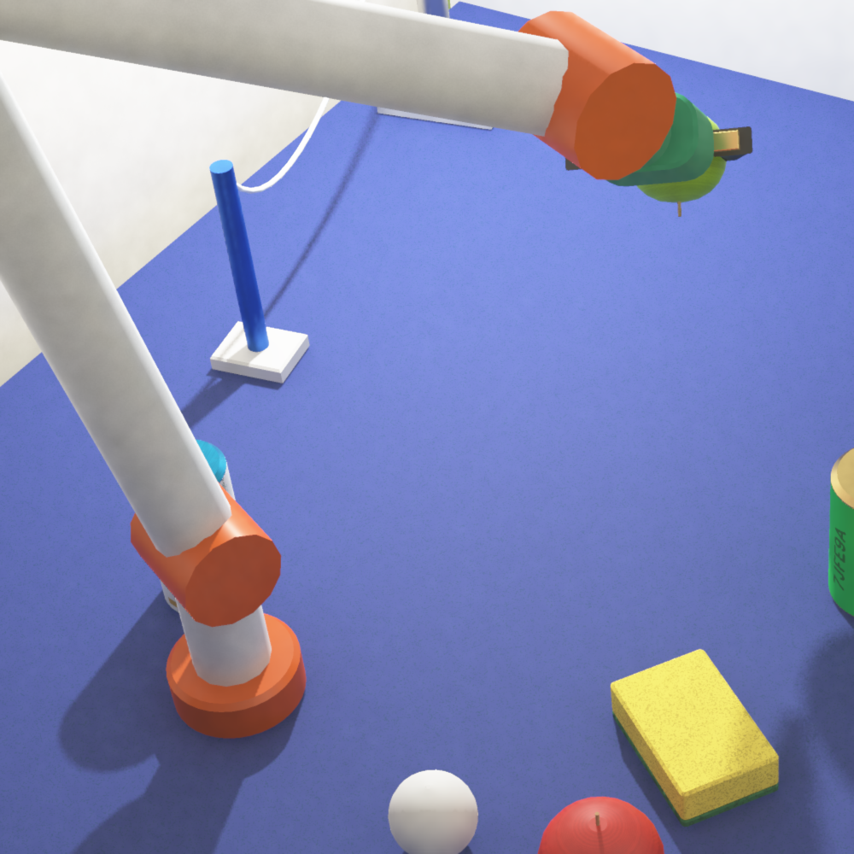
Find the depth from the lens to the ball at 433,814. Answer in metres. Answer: 1.30 m
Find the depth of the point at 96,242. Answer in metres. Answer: 1.87 m
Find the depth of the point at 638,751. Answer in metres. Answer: 1.38 m
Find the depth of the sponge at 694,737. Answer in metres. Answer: 1.35 m
